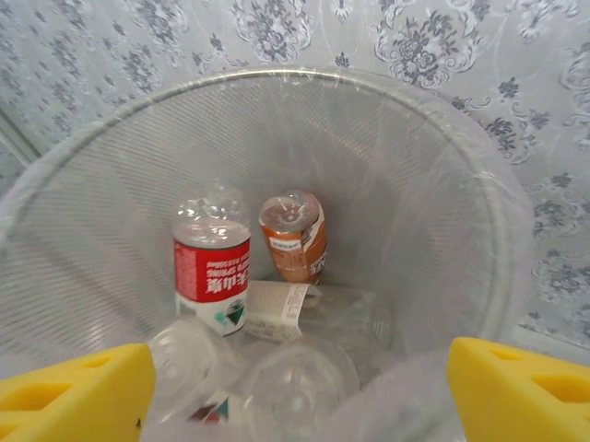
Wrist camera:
Would nudging the camera leftward bring the bin at (x=433, y=184) closer to the middle of the view? Answer: no
If a hand at the photo's centre retreats from the bin at (x=433, y=184), does it go right or left? Answer: left
